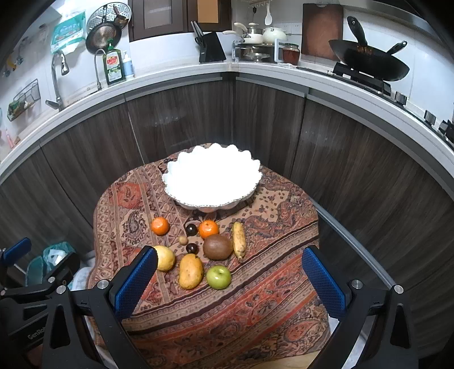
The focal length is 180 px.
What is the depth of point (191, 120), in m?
0.674
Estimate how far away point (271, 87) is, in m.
0.482
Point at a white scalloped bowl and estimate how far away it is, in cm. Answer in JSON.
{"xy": [234, 177], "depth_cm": 54.5}
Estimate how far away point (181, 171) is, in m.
0.544
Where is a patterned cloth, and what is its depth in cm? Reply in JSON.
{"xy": [270, 314], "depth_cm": 27.3}
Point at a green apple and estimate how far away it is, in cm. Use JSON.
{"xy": [218, 276], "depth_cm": 30.3}
